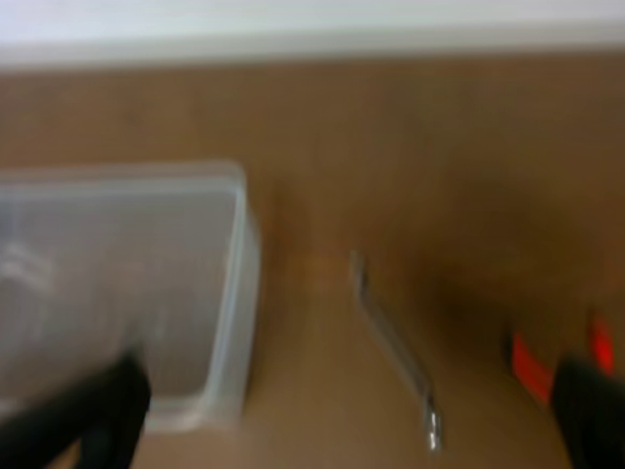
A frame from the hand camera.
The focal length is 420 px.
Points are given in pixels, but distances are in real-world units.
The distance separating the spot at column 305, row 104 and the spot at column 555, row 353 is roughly 366 mm.
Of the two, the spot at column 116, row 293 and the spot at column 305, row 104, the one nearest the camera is the spot at column 116, row 293.
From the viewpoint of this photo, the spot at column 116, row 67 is 583 mm away.
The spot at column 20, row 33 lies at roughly 594 mm from the camera.
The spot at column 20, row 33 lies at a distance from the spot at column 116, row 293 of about 424 mm.
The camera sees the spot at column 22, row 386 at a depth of 389 mm.
